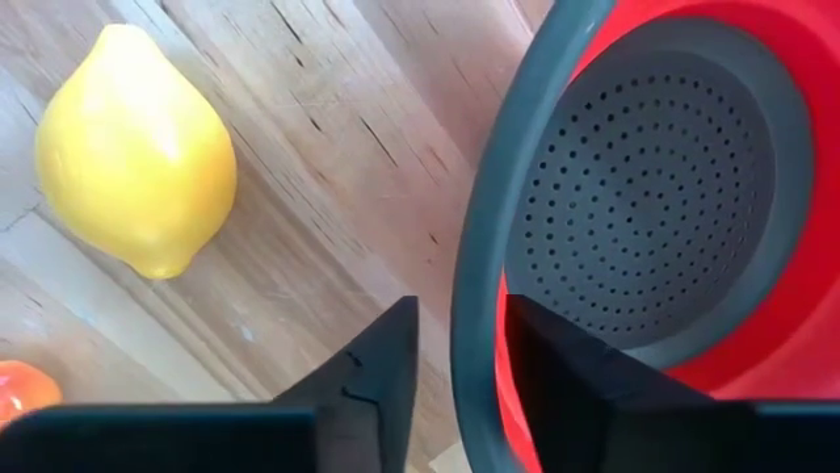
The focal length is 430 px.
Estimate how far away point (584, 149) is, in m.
0.16
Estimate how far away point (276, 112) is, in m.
0.15
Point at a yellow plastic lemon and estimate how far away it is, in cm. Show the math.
Pixel: (134, 149)
Endpoints: (80, 239), (193, 85)
Apparent size = sqrt((193 - 80)**2 + (239 - 85)**2) = 191 px
Actual size ~ 5.2 cm
Depth = focal length * actual size / apparent size = 430 * 5.2 / 191 = 11.7 cm
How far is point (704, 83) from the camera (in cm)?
15.8
